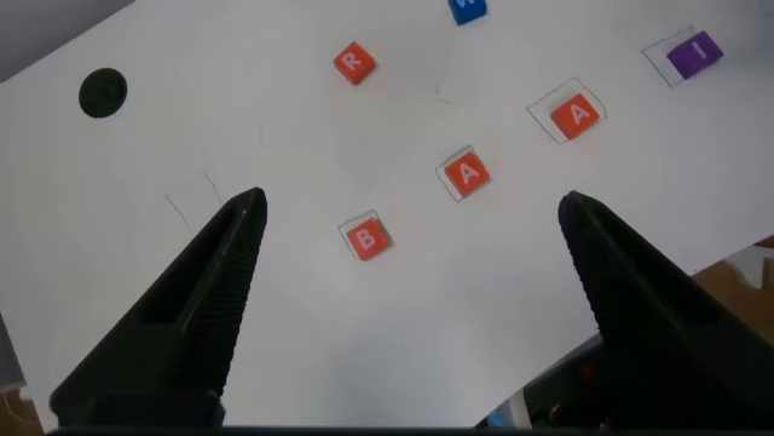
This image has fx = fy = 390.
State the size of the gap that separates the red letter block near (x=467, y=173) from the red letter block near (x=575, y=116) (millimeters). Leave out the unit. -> 83
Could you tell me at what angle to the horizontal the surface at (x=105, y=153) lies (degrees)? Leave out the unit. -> 0
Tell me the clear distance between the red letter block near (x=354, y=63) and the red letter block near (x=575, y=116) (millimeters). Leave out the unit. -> 180
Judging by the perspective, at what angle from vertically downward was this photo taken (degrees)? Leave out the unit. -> 9
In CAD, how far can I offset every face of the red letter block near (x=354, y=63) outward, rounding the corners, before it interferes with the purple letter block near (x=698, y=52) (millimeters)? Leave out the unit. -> 281
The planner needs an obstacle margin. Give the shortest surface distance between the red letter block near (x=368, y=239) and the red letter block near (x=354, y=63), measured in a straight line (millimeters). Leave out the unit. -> 138
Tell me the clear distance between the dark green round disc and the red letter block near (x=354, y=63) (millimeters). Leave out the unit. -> 241
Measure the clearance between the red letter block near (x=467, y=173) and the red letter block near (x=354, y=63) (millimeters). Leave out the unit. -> 125
